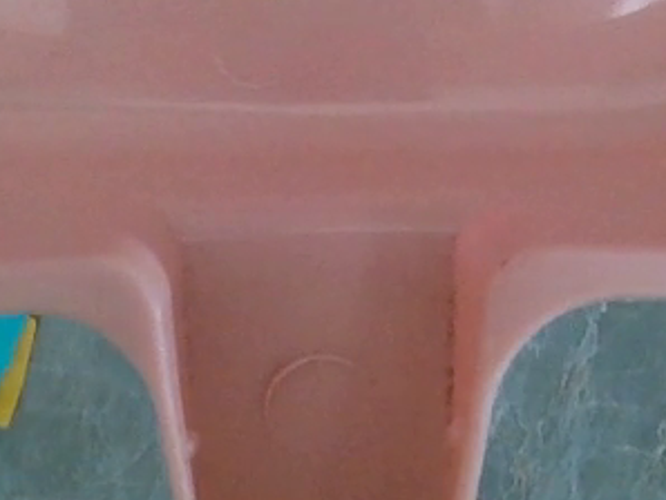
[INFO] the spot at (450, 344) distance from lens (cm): 6.6
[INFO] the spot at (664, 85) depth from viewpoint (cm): 8.6
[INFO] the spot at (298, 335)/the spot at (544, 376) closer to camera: spot at (298, 335)
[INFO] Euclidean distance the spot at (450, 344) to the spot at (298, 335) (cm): 1.1
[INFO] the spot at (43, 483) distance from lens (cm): 19.9
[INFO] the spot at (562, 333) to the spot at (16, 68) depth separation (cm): 11.1
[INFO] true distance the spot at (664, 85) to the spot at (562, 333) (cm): 11.6
